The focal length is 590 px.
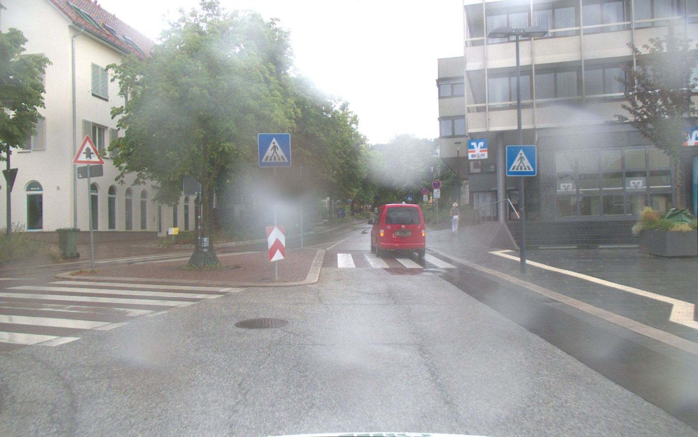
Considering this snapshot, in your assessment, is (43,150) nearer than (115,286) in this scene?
No

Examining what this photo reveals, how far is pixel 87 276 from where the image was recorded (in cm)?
1491

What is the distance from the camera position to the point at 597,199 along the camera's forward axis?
1085 inches

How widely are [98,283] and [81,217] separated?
18037mm

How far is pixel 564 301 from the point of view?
34.6 feet

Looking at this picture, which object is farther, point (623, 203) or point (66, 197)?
point (66, 197)

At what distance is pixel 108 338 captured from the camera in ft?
25.1

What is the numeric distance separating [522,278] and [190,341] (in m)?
8.93

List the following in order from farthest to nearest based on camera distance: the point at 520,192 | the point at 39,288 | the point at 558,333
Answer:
the point at 520,192
the point at 39,288
the point at 558,333

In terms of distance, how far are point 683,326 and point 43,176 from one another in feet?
97.4

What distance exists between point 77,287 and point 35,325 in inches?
187

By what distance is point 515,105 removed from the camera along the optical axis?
33.0 metres

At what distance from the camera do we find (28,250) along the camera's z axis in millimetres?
19418

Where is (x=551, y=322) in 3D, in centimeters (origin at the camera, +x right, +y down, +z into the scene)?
(288, 150, 861)

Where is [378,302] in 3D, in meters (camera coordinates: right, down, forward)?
(0.44, 1.48, 10.48)

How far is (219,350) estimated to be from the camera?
6904 millimetres

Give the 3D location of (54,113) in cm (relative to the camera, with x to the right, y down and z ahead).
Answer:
(-1502, -481, 2938)

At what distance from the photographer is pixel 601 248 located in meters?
20.4

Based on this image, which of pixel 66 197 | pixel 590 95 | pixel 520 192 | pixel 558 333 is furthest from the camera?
pixel 520 192

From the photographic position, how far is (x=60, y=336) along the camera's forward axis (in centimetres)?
776

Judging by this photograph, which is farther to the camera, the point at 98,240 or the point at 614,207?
the point at 98,240

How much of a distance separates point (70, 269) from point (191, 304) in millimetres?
9246

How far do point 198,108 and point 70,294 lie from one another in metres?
5.78
